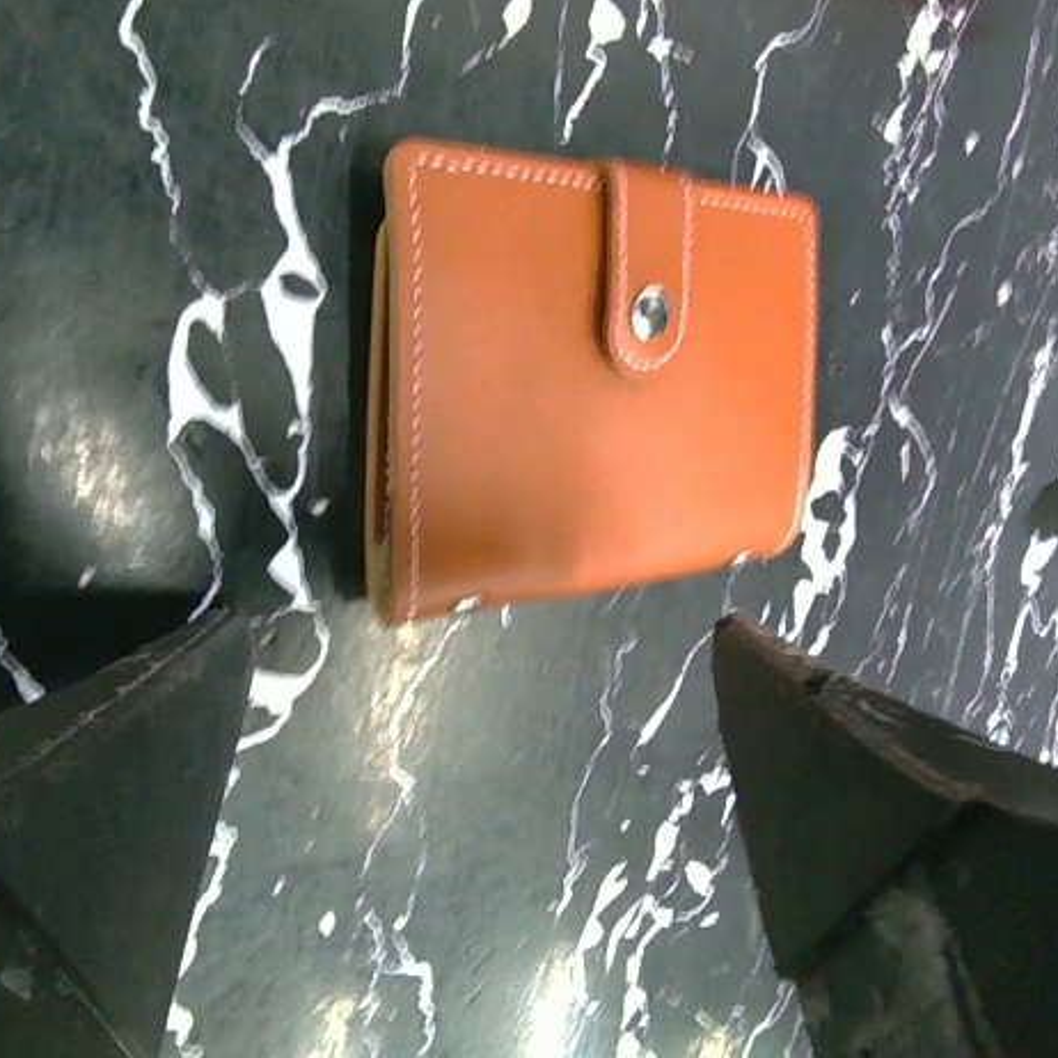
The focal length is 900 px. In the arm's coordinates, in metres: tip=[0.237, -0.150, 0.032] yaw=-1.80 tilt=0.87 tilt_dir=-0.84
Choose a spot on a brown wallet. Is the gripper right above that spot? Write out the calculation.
Brown wallet: at (596, 349)
Going straight down, the gripper lands at: (434, 614)
Offset right in the image: about 0.033 m
Offset up in the image: about 0.047 m
Image right, in the arm's axes = (cos(yaw), sin(yaw)) = (cos(-1.80), sin(-1.80)) = (-0.227, -0.974)
Image up, in the arm's axes = (-sin(yaw), cos(yaw)) = (0.974, -0.227)
Move = offset right * image right + offset up * image up = 0.033 * (-0.227, -0.974) + 0.047 * (0.974, -0.227) = (0.038, -0.043) m
New position = tip + move = (0.237, -0.150) + (0.038, -0.043) = (0.275, -0.193) m
Distance to move = sqrt(0.038^2 + (-0.043)^2) = 0.057 m
Lined up (within 0.02 m)? 0.057 >= 0.02, so no
